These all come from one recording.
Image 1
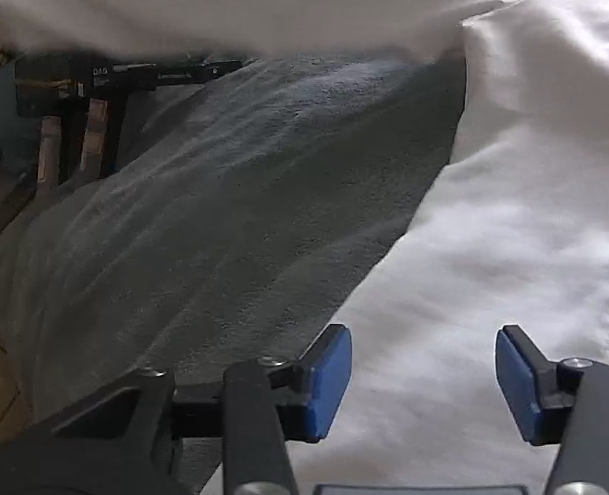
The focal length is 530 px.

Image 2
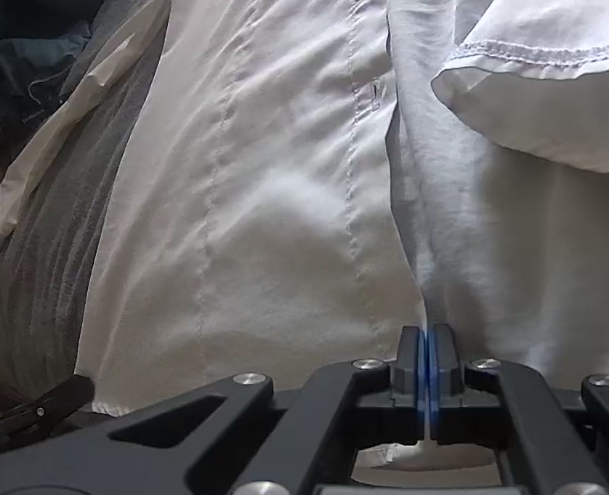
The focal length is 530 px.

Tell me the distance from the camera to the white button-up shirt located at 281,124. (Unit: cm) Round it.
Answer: 26
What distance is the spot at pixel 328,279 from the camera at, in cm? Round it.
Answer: 20
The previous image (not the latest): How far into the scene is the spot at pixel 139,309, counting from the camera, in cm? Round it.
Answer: 35
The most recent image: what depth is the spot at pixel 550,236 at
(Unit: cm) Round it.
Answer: 14
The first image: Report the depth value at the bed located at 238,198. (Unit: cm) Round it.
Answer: 37
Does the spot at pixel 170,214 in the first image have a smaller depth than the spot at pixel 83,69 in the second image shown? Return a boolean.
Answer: true
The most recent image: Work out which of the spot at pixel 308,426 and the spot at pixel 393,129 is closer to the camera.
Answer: spot at pixel 308,426
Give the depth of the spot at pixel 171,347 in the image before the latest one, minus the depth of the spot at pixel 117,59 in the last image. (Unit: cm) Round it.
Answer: -22
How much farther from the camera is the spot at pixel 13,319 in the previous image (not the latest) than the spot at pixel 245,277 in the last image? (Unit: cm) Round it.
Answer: 24
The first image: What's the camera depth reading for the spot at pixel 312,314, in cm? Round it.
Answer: 26
